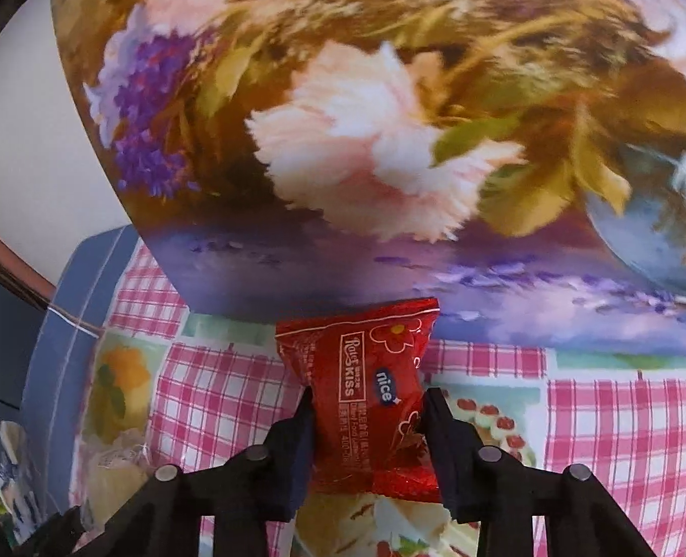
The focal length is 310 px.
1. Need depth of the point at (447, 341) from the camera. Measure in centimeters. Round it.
approximately 15 cm
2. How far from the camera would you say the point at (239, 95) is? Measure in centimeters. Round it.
approximately 9 cm
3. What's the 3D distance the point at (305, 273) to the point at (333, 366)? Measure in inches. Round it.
approximately 2 in
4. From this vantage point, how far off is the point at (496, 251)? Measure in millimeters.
approximately 104 mm
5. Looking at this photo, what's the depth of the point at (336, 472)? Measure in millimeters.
approximately 96 mm
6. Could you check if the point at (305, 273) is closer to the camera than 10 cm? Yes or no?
no
